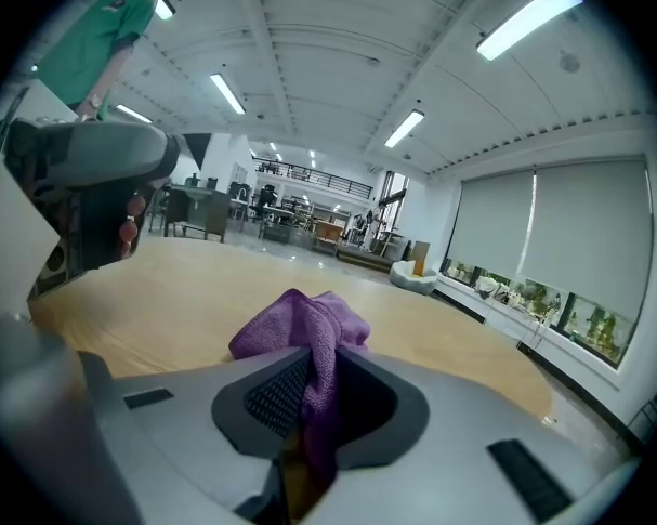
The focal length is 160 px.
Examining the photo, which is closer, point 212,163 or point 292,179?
point 212,163

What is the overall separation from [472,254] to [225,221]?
14.140 feet

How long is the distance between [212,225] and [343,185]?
427.1 centimetres

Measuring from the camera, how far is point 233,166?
12.115 feet

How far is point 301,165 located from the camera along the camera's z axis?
493.1 centimetres

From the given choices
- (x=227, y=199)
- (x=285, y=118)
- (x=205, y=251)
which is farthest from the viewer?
(x=285, y=118)

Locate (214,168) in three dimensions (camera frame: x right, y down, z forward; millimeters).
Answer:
(-3268, -2734, 3753)

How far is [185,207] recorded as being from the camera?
1822 mm

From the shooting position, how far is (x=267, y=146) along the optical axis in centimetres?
451.4

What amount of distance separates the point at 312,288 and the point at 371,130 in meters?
3.90

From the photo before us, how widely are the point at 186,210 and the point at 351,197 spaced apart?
447.4cm

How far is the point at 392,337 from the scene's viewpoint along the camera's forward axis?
0.23 metres

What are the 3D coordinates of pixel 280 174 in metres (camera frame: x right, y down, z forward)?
(-1.587, -2.943, 4.962)

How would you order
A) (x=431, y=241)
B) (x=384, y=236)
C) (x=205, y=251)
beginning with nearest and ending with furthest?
1. (x=205, y=251)
2. (x=431, y=241)
3. (x=384, y=236)

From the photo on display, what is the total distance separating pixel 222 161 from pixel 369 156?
412.3 cm

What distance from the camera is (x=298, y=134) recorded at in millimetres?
3554

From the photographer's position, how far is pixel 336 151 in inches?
148.09

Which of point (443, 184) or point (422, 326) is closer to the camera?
point (422, 326)

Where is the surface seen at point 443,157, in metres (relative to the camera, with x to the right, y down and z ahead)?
(2.549, -2.338, 2.824)

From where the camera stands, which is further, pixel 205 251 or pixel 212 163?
pixel 212 163

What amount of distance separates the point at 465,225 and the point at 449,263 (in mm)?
878

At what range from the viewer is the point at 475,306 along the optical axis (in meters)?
2.01

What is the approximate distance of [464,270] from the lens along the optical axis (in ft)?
8.69
